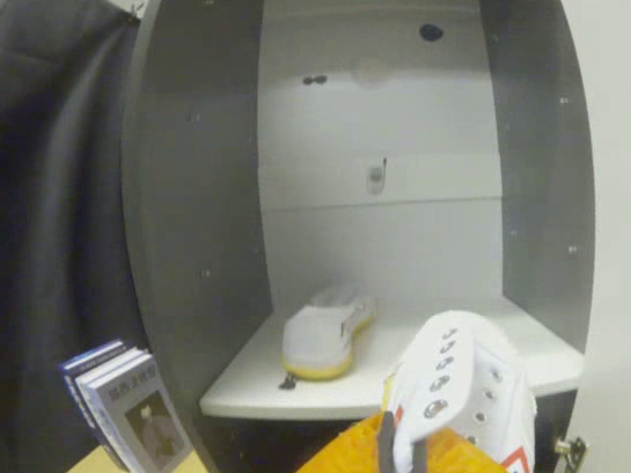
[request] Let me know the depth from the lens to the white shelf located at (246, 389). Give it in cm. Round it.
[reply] Its depth is about 30cm.
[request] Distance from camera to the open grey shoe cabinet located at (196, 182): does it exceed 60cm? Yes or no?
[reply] no
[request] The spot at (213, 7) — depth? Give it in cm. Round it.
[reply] The spot at (213, 7) sits about 34cm away.
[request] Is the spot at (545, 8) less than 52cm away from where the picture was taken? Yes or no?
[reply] yes
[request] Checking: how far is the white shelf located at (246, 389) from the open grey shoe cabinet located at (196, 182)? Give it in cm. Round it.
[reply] About 21cm, straight-line.
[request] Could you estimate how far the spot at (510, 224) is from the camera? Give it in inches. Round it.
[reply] About 18in from the camera.
